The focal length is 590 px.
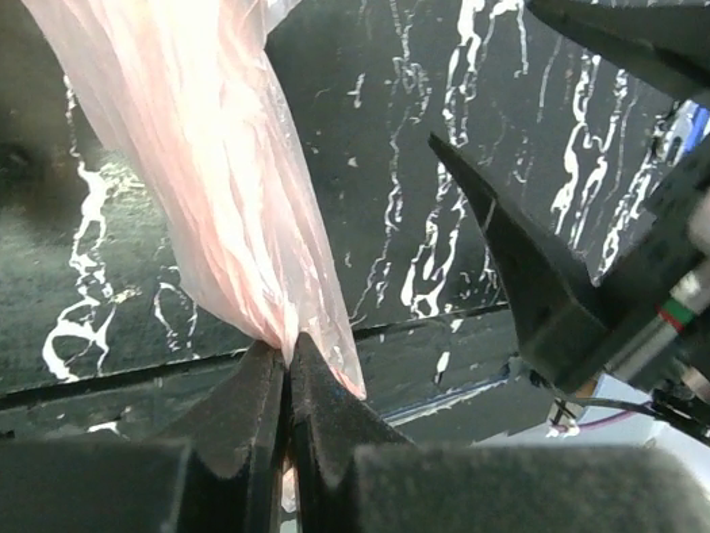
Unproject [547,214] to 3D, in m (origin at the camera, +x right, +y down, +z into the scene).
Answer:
(0.139, -0.038, 0.442)

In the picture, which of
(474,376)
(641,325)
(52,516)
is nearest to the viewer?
(52,516)

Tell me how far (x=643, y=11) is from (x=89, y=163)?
19.2cm

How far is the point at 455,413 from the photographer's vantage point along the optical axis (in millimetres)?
450

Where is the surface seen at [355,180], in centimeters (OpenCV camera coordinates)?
(-0.1, -4.4, 30.4)

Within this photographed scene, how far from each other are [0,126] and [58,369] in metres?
0.100

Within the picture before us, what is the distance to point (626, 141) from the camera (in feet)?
1.589

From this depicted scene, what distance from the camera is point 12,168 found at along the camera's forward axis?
0.193 metres

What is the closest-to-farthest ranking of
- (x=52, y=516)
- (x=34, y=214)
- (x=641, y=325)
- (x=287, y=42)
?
(x=52, y=516)
(x=641, y=325)
(x=34, y=214)
(x=287, y=42)

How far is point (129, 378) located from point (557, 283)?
7.28 inches

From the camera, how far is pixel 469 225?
383 millimetres

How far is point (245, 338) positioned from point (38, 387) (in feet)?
0.327

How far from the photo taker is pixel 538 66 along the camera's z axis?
1.230ft

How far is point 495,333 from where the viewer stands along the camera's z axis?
0.459m

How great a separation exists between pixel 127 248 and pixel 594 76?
0.343 m

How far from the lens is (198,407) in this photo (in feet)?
0.304

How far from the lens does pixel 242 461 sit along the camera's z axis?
0.067 metres

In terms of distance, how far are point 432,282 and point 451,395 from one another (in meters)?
0.108

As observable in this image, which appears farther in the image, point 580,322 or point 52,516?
point 580,322

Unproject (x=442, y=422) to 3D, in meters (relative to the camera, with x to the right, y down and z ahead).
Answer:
(0.065, 0.116, 0.443)

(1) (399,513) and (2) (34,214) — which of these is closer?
(1) (399,513)

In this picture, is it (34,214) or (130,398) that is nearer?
(34,214)

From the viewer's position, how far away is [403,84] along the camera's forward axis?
30.4cm
